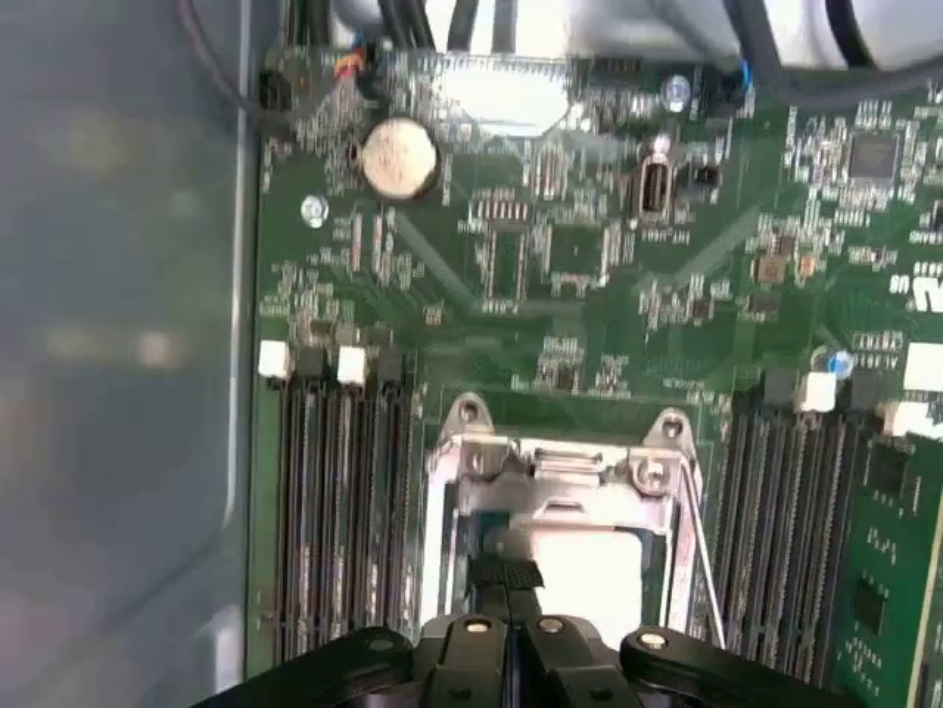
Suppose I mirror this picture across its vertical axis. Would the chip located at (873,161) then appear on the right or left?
left

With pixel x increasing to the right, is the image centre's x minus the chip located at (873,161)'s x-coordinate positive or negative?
negative

